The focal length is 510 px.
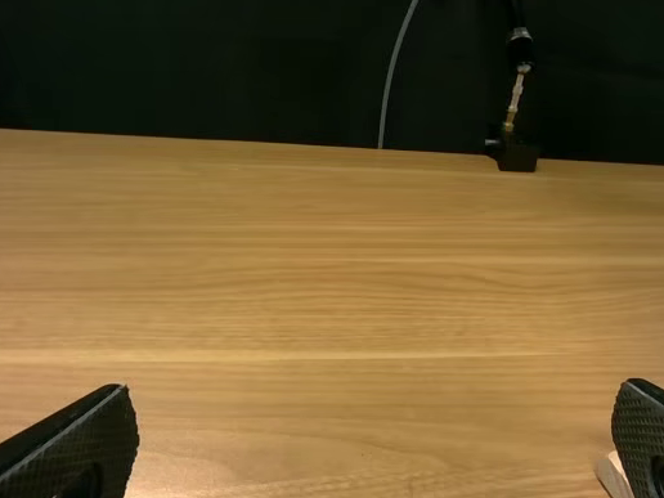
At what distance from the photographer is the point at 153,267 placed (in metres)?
0.379

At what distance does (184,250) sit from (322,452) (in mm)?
206

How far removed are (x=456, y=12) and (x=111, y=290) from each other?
0.528 meters

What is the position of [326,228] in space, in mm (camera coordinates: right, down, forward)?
(-5, -18, 443)

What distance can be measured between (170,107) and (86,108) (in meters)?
0.106

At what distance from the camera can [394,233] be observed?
44.3 centimetres

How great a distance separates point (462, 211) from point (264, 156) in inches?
8.99

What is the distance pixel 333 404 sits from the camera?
0.282m

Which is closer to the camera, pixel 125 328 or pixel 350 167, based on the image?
pixel 125 328

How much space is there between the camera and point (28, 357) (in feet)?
0.977

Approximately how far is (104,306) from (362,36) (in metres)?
0.467

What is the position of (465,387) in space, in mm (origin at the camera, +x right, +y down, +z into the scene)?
(79, 83, 297)

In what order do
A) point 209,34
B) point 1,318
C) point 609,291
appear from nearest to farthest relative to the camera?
point 1,318 → point 609,291 → point 209,34

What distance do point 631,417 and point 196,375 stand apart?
25.7 cm

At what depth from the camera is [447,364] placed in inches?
12.31

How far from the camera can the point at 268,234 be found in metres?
0.428

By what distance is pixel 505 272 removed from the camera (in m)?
0.405

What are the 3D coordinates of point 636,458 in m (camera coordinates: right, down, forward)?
(0.045, 0.031, 0.071)

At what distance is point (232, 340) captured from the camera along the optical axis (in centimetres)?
32.0

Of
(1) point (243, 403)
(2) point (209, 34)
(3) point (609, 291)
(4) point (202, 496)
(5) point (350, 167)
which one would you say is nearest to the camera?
(4) point (202, 496)

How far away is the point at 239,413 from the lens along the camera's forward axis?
274mm

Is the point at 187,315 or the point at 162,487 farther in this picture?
the point at 187,315
